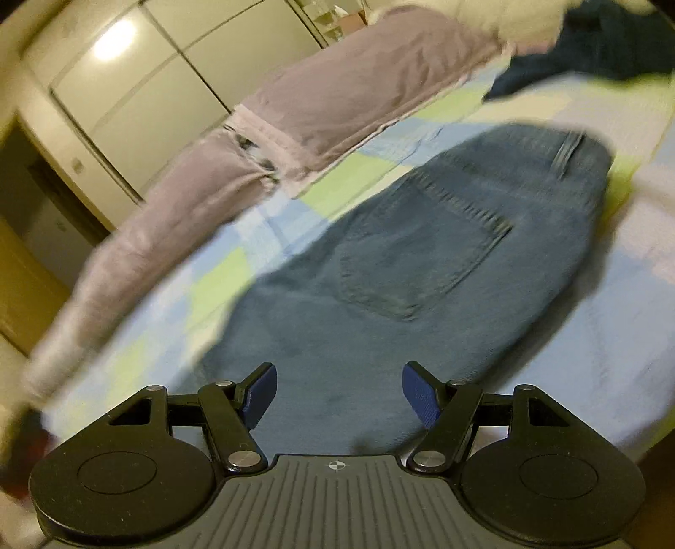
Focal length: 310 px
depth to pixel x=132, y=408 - 70mm
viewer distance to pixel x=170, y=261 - 701mm
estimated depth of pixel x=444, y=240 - 209mm
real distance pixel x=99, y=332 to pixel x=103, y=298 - 115mm
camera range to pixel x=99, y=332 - 715mm
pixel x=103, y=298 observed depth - 681mm
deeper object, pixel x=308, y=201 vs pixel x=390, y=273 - Pixel x=308, y=201
